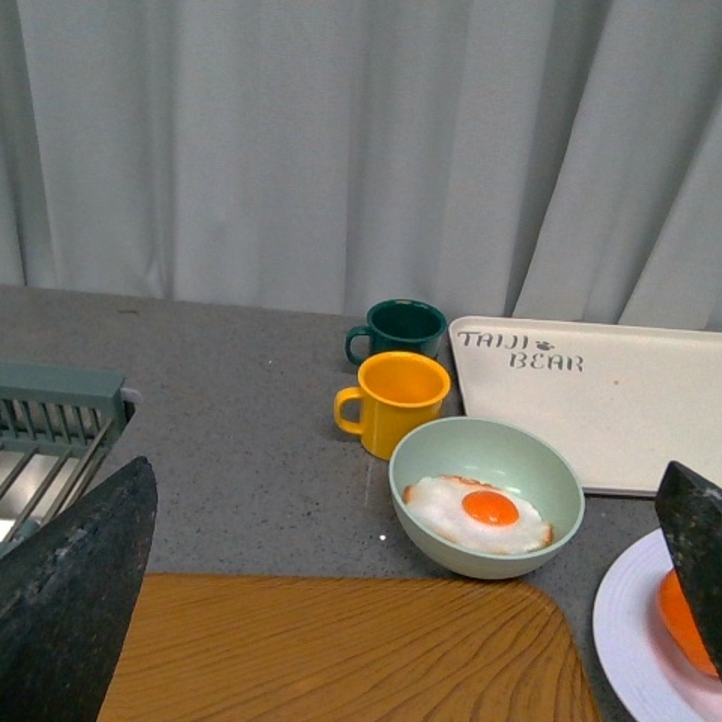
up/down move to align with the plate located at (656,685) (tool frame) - Down: 26.1 centimeters.
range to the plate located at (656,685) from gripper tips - 33.5 centimeters.
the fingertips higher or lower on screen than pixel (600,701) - Higher.
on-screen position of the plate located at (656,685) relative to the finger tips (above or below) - Below.
